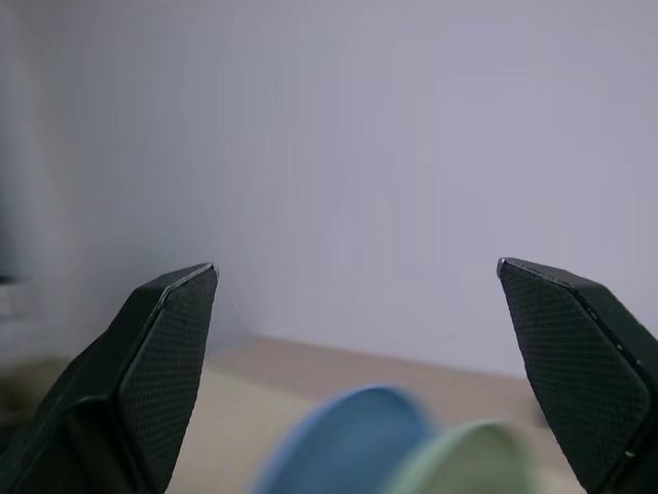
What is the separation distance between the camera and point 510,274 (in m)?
0.10

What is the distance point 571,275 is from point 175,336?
0.08 m

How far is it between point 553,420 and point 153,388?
0.08 m

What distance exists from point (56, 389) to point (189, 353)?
0.03m

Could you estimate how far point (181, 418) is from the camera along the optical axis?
0.254 feet

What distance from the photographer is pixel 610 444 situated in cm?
6.5

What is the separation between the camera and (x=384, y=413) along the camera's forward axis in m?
0.29

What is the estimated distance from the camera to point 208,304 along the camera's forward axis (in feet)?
0.32

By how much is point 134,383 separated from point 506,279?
0.09 meters

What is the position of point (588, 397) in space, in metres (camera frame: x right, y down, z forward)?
(0.047, 0.026, 0.069)

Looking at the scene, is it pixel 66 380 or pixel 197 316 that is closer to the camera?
pixel 66 380

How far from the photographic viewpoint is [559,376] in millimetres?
78

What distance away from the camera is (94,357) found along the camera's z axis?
2.40 inches

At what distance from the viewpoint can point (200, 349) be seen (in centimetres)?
9.0

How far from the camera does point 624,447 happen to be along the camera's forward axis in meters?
0.06

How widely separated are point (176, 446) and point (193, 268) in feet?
0.12

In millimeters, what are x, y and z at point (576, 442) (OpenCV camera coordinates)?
(47, 35, 73)

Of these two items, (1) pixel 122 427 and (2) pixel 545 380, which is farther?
(2) pixel 545 380

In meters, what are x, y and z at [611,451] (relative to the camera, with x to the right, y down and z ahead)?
(0.047, 0.033, 0.064)

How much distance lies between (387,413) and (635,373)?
9.86 inches

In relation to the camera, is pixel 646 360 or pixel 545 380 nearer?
pixel 646 360
